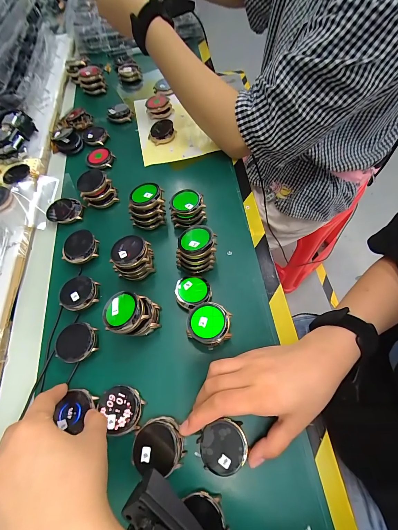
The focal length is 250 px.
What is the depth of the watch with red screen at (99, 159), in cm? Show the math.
Edge pixels: (86, 158), (115, 158)
True span: about 4.9 cm
Span in the image = 115 - 86 = 29 px
Depth = focal length * true span / span in the image = 250 * 4.9 / 29 = 42.2 cm
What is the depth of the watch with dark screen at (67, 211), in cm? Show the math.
Edge pixels: (46, 212), (83, 211)
True span: about 5.6 cm
Span in the image = sqrt((83 - 46)^2 + (212 - 211)^2) = 37 px
Depth = focal length * true span / span in the image = 250 * 5.6 / 37 = 37.8 cm
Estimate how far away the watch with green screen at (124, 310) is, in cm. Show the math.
Edge pixels: (124, 291), (124, 334)
True span: about 4.5 cm
Span in the image = 334 - 291 = 43 px
Depth = focal length * true span / span in the image = 250 * 4.5 / 43 = 26.2 cm
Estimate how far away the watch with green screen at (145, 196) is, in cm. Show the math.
Edge pixels: (129, 196), (161, 196)
True span: about 4.3 cm
Span in the image = 161 - 129 = 32 px
Depth = focal length * true span / span in the image = 250 * 4.3 / 32 = 33.6 cm
